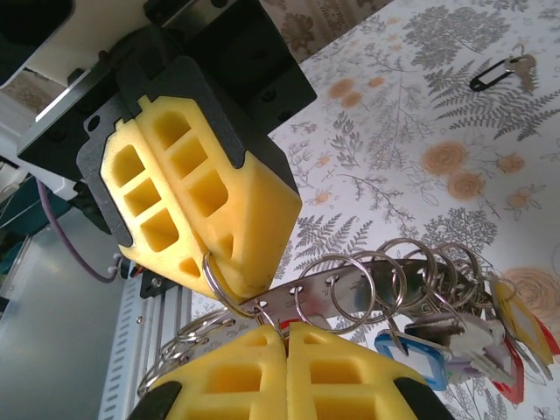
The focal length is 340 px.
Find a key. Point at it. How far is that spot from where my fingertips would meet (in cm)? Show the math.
Where the fingertips would meet: pixel (286, 339), depth ≈ 9.3 cm
Key: pixel (521, 65), depth ≈ 34.1 cm
Ahead = object depth − fingertip depth = 34.1 − 9.3 = 24.8 cm
Right of the fingertips ≈ 24.1 cm
Down from the fingertips ≈ -18.2 cm
Total distance = √(ahead² + right² + down²) = √(24.8² + 24.1² + (-18.2)²) = 39.1 cm
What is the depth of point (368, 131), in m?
0.409
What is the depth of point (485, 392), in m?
0.215
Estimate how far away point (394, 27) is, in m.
0.507
